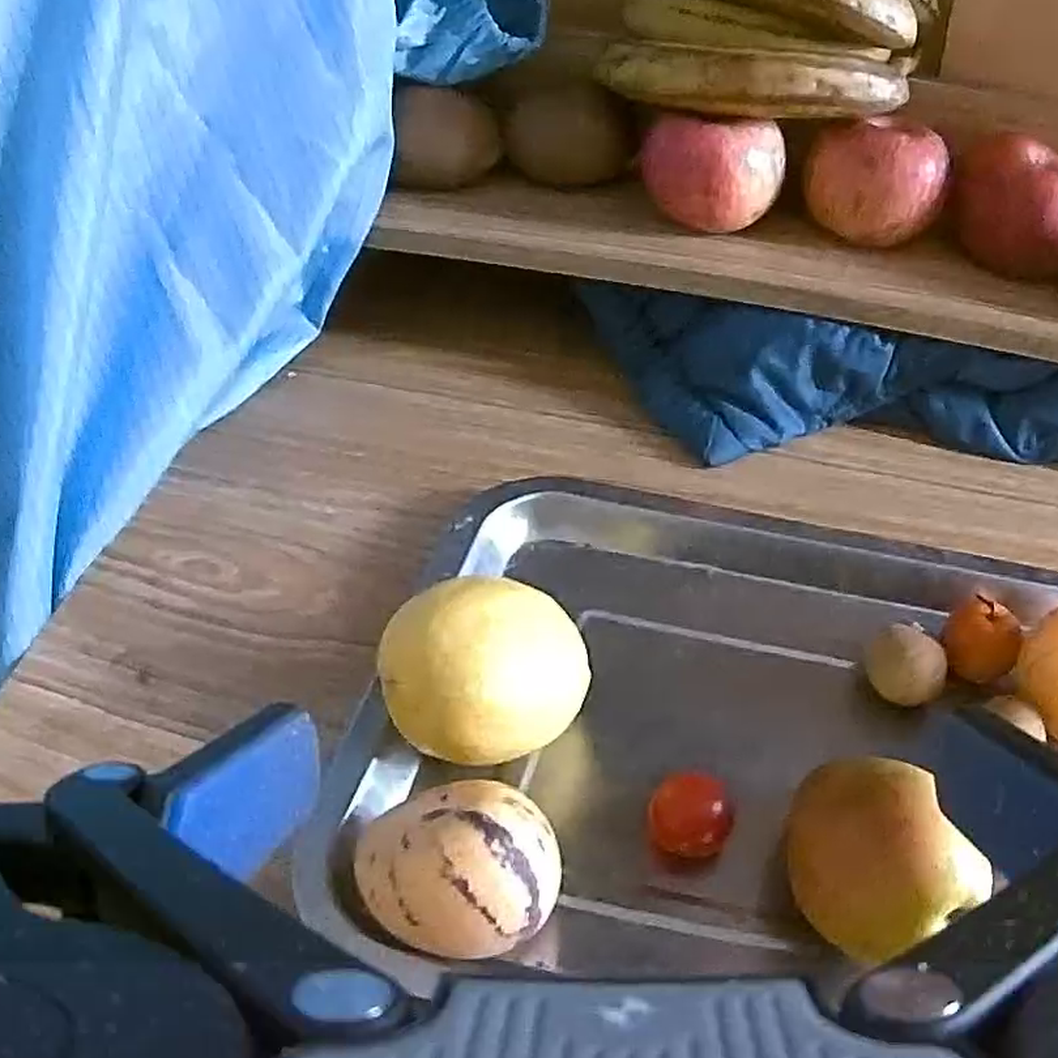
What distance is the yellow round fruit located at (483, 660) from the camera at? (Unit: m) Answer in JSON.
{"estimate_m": 0.248}
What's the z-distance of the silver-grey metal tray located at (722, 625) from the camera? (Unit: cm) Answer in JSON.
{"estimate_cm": 33.1}
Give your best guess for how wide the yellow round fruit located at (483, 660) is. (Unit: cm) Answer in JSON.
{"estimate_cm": 5.8}
